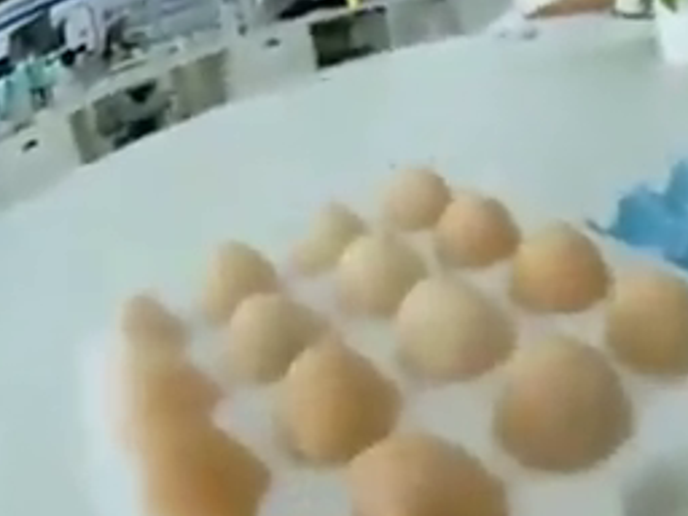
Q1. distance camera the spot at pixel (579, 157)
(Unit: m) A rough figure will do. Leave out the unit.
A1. 0.41

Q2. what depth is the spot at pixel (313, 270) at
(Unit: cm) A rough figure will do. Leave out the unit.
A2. 27

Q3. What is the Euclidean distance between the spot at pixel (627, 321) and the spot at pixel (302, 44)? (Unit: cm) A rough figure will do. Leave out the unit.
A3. 269

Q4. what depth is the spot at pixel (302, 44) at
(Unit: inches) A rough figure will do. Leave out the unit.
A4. 104

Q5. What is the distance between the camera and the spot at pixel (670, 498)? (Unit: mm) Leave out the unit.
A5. 124

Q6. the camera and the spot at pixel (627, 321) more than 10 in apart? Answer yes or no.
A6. no

